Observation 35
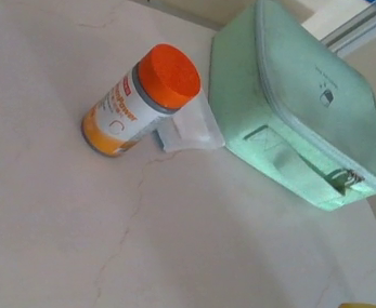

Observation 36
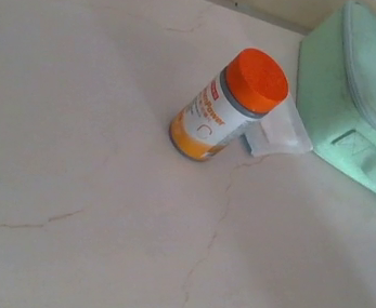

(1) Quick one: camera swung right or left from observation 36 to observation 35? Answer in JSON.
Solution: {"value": "right"}
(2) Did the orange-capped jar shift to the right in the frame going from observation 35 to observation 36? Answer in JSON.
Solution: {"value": "yes"}
